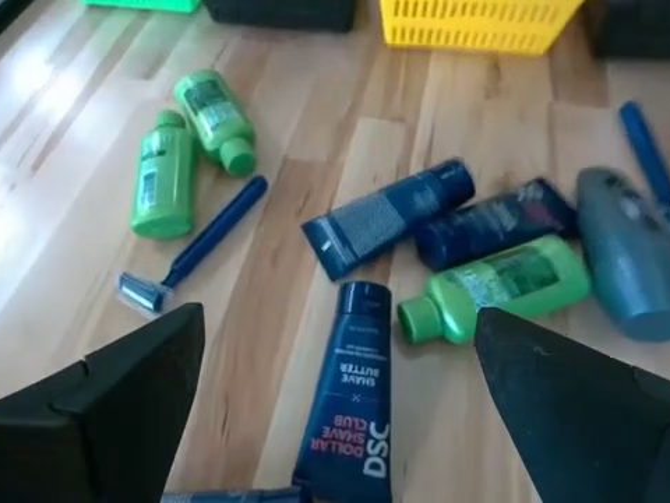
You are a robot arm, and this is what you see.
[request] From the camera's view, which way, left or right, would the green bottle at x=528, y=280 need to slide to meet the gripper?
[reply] left
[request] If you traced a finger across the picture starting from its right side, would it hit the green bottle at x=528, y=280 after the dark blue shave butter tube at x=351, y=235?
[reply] no
